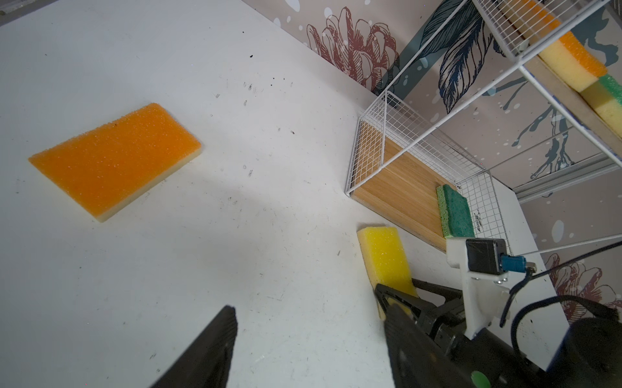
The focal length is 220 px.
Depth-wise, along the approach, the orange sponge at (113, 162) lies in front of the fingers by 13.4 centimeters.
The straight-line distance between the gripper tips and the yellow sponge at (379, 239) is 25.4 centimeters.
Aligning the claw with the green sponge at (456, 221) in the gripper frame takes 28.7 centimeters to the right and 15.2 centimeters down.
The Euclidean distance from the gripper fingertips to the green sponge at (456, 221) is 43.2 centimeters.
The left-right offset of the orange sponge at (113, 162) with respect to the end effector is 18.2 centimeters to the left.
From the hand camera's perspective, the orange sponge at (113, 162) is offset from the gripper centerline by 1.7 centimeters up.
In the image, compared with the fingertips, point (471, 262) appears higher.
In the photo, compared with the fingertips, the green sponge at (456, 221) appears higher.
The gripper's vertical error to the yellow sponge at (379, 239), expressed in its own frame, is 12.0 centimeters down.
